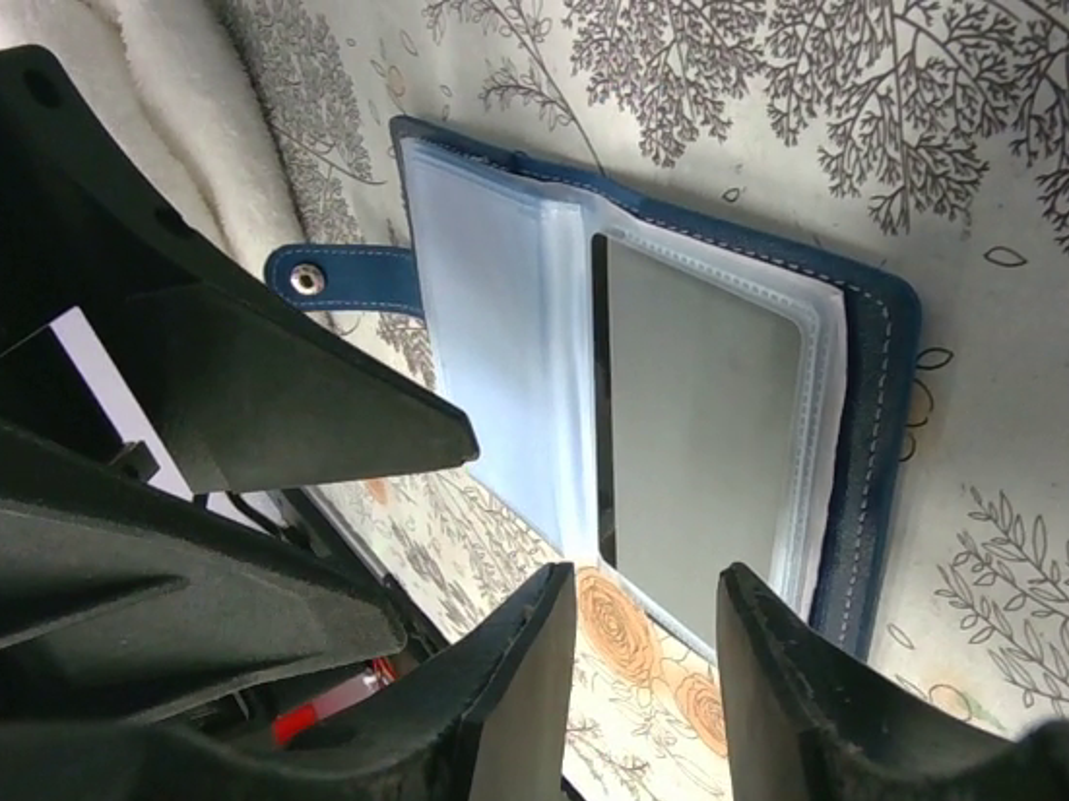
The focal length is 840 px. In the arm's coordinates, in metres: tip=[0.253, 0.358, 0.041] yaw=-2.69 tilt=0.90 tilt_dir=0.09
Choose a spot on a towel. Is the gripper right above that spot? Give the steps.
Towel: pixel (146, 53)
Spot straight below the gripper: (745, 520)
Gap right in the picture ≈ -0.247 m
Gap up in the picture ≈ 0.063 m
Picture right, in the arm's axes = (cos(yaw), sin(yaw)) = (cos(-2.69), sin(-2.69)) = (-0.900, -0.436)
Picture up, in the arm's axes = (-sin(yaw), cos(yaw)) = (0.436, -0.900)
Move = gap right × picture right + gap up × picture up = -0.247 × (-0.900, -0.436) + 0.063 × (0.436, -0.900) = (0.250, 0.051) m
Target = tip + move = (0.253, 0.358) + (0.250, 0.051) = (0.503, 0.409) m
Distance to move = √(0.250² + 0.051²) = 0.255 m
Lined up (within 0.02 m)? 0.255 ≥ 0.02, so no
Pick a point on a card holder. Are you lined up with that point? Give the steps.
Card holder: pixel (511, 212)
Spot straight below the gripper: (745, 520)
Gap right in the picture ≈ -0.069 m
Gap up in the picture ≈ 0.045 m
Picture right, in the arm's axes = (cos(yaw), sin(yaw)) = (cos(-2.69), sin(-2.69)) = (-0.900, -0.436)
Picture up, in the arm's axes = (-sin(yaw), cos(yaw)) = (0.436, -0.900)
Move = gap right × picture right + gap up × picture up = -0.069 × (-0.900, -0.436) + 0.045 × (0.436, -0.900) = (0.082, -0.010) m
Target = tip + move = (0.253, 0.358) + (0.082, -0.010) = (0.335, 0.348) m
Distance to move = √(0.082² + (-0.010)²) = 0.083 m
Lined up (within 0.02 m)? 0.083 ≥ 0.02, so no
